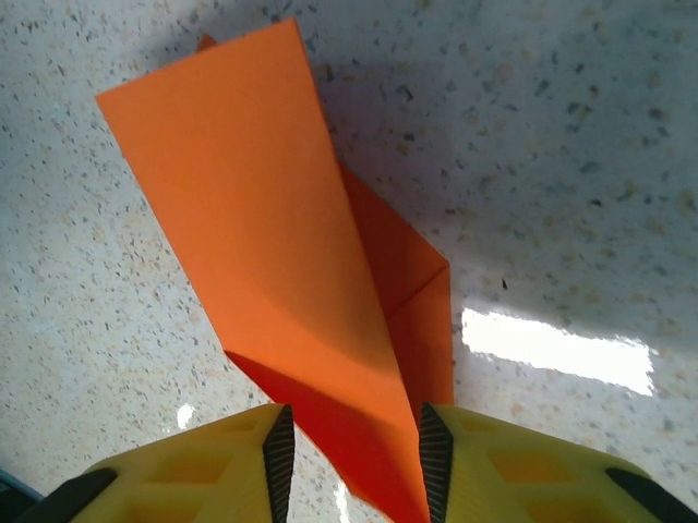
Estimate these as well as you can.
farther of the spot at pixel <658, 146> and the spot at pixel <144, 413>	the spot at pixel <144, 413>
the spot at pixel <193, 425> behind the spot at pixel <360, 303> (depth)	11 centimetres
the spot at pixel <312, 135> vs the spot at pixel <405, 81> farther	the spot at pixel <405, 81>
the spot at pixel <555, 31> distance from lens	9 centimetres
